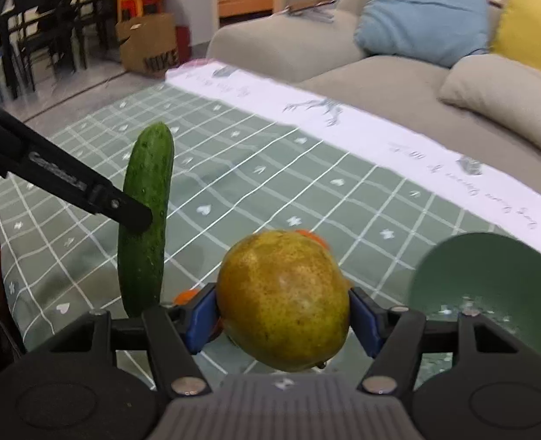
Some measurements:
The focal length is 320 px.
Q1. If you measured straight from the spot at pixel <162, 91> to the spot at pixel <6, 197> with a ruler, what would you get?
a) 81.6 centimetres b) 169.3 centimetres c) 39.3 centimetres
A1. c

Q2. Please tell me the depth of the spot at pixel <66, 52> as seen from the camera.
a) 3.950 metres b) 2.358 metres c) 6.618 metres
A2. b

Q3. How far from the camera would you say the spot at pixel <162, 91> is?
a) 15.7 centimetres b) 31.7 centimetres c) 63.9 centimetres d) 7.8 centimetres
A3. c

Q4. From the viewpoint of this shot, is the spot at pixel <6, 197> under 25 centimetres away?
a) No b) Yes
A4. a

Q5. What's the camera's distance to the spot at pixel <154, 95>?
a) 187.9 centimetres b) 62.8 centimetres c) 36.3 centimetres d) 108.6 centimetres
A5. b

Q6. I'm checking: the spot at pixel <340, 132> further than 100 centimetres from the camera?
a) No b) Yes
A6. a

